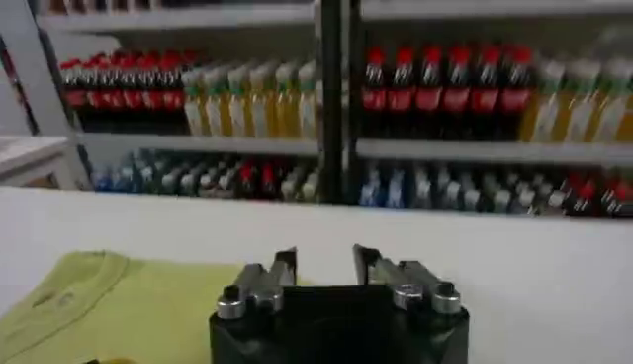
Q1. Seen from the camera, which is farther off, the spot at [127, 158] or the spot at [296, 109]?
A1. The spot at [127, 158].

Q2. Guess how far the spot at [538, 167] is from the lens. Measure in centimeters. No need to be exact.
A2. 105 cm.

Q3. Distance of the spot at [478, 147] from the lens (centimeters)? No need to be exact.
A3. 87 cm.

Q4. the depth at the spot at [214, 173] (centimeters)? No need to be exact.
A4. 115 cm.

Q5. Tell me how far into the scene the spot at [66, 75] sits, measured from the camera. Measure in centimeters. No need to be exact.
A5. 106 cm.

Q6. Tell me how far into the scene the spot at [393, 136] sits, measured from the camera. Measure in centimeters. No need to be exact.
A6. 94 cm.

